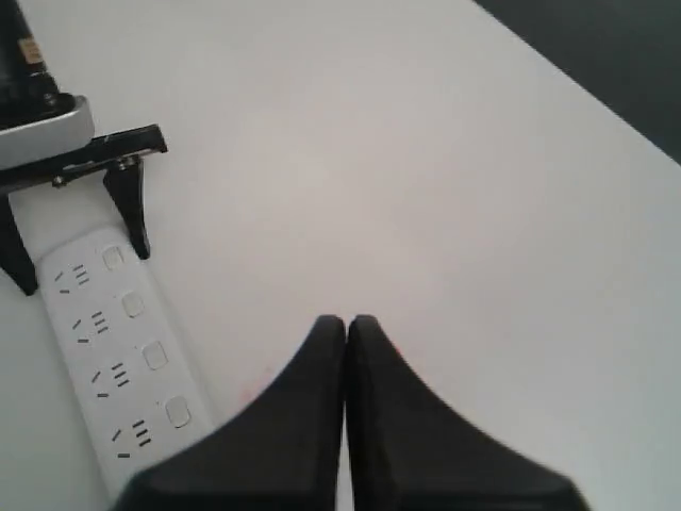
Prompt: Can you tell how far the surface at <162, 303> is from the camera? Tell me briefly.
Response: Roughly 40.5 centimeters from the viewpoint.

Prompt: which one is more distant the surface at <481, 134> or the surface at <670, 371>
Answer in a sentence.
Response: It's the surface at <481, 134>.

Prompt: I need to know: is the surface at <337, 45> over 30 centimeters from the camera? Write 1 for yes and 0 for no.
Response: 1

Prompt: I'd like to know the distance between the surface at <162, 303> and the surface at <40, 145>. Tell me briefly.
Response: Straight line: 14.1 centimeters.

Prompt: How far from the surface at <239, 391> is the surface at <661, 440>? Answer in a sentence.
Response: It comes to 29.1 centimeters.

